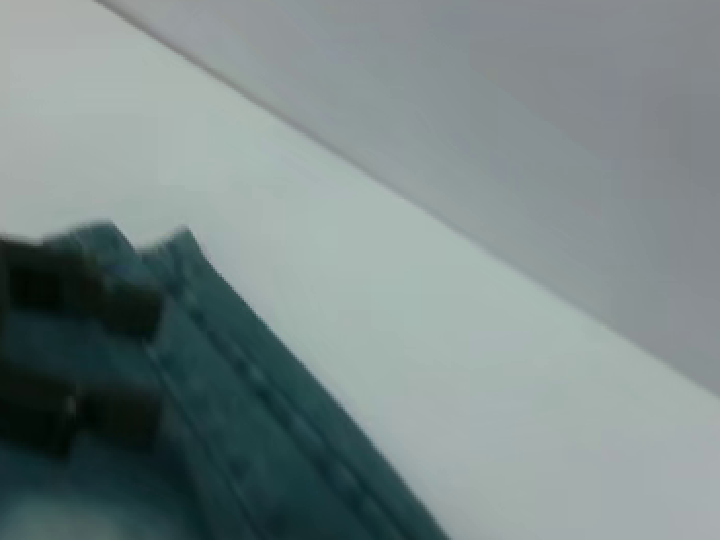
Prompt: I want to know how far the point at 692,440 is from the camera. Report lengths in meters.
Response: 0.490 meters.

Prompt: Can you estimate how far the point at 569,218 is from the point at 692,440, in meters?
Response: 0.102 meters.

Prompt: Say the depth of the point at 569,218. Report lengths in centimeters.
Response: 51.4 centimeters.

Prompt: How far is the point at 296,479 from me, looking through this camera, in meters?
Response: 0.469 meters.

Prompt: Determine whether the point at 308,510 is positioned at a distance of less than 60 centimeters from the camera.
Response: Yes.

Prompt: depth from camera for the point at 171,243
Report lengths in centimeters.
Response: 56.6 centimeters.

